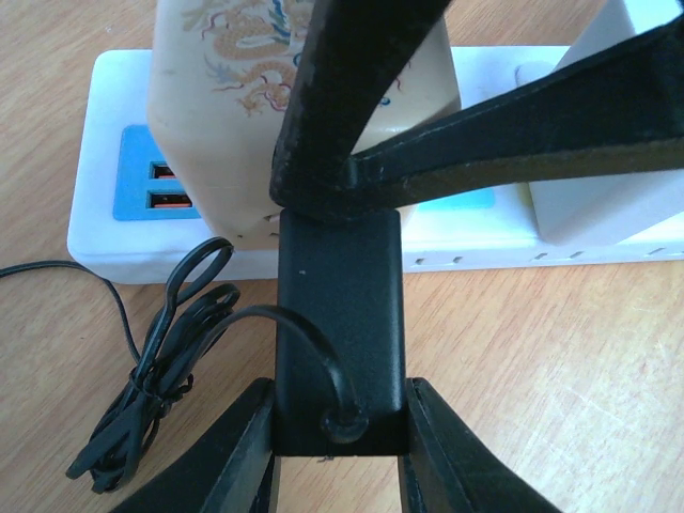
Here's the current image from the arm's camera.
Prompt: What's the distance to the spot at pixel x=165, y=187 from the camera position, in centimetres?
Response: approx. 12.8cm

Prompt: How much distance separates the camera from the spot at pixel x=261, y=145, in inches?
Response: approx. 2.8in

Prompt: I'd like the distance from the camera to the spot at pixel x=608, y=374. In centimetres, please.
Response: approx. 14.7cm

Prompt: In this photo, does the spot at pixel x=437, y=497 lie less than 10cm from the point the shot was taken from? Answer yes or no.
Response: yes

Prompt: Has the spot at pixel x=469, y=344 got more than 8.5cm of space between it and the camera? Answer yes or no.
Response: yes

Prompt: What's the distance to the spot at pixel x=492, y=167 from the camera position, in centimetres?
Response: approx. 6.1cm

